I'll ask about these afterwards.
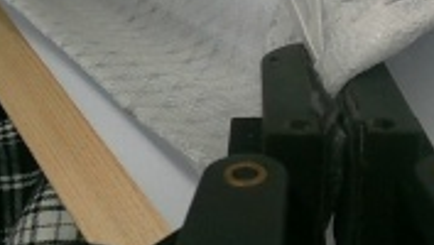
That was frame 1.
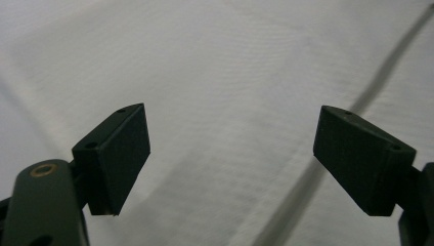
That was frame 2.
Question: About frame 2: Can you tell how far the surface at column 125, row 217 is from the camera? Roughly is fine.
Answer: 0.13 m, roughly.

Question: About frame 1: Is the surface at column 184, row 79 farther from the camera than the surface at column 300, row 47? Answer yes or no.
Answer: Yes.

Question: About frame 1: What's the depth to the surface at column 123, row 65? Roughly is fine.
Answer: Looks like 0.17 m.

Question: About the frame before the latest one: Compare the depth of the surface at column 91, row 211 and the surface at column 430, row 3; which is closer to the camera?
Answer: The surface at column 430, row 3 is in front.

